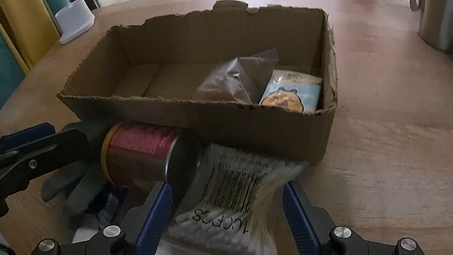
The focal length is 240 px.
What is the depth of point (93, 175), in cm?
17.6
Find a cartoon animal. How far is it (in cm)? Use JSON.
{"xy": [286, 99], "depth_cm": 18.0}
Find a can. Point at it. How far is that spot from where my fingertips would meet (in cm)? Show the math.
Where the fingertips would meet: at (228, 188), depth ~ 12.9 cm
Can: at (141, 155), depth ~ 15.2 cm
Forward = object depth - fingertip depth = 15.2 - 12.9 = 2.3 cm
Right of the fingertips ~ -5.8 cm
Down from the fingertips ~ -1.5 cm
Total distance = sqrt(forward**2 + right**2 + down**2) = sqrt(2.3**2 + (-5.8)**2 + (-1.5)**2) = 6.4 cm
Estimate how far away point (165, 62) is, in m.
0.291
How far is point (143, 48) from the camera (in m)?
0.282
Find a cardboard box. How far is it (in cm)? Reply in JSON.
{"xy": [143, 73], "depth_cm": 29.2}
